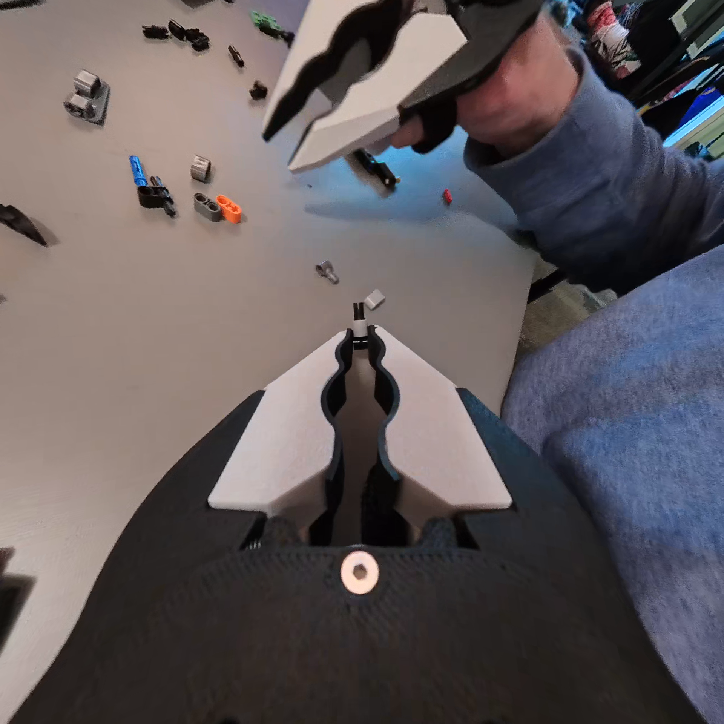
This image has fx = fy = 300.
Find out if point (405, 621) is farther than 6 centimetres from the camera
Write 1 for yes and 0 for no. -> 0
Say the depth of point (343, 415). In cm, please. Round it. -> Looks like 17 centimetres.
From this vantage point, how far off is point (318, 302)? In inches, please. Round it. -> I'd say 7 inches.
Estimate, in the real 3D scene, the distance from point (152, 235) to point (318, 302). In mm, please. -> Somewhere around 94 millimetres.
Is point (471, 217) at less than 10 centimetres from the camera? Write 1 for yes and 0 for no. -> 0
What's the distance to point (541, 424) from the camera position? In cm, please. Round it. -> 19 centimetres, roughly.
